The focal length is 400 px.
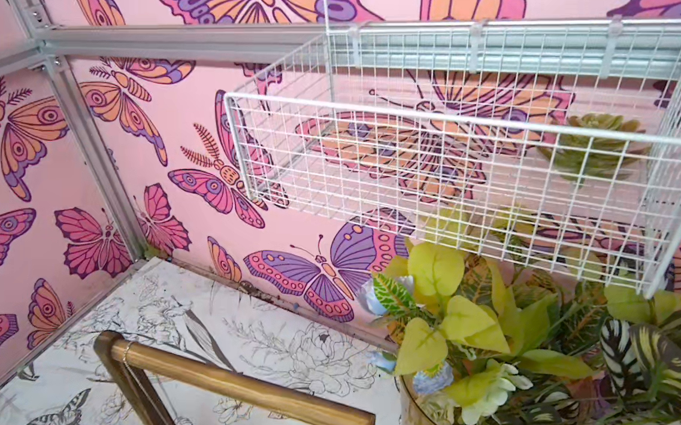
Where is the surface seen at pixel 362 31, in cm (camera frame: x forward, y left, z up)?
(37.2, -1.7, 14.6)

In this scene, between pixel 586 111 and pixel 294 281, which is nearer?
pixel 586 111

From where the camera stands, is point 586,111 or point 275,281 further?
point 275,281

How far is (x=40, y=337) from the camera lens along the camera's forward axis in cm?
68.6

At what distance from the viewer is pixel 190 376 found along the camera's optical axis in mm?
287

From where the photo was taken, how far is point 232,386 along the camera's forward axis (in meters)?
0.277

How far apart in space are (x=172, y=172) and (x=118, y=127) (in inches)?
4.69

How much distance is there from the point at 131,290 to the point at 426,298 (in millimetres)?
610

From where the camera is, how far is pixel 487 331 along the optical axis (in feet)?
0.932

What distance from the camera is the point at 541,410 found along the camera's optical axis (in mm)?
364

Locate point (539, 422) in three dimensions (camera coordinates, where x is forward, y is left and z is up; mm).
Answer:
(359, -172, -173)

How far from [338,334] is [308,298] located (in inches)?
3.32

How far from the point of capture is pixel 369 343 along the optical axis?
62.1cm

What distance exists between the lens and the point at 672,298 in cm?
34.3

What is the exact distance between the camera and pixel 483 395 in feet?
1.061

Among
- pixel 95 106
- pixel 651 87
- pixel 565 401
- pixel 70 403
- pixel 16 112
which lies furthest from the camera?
pixel 95 106

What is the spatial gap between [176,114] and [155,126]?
2.47 inches

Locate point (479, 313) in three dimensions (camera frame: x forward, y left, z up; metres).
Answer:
(0.284, -0.094, -0.066)

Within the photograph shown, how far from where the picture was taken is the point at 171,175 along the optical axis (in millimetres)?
679

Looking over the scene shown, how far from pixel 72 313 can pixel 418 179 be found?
0.711 m

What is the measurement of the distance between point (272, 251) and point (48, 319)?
45.6 cm

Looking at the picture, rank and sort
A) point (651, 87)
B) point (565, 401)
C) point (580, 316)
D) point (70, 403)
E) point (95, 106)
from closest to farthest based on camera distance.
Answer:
point (651, 87), point (565, 401), point (580, 316), point (70, 403), point (95, 106)

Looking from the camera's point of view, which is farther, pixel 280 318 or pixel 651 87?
pixel 280 318
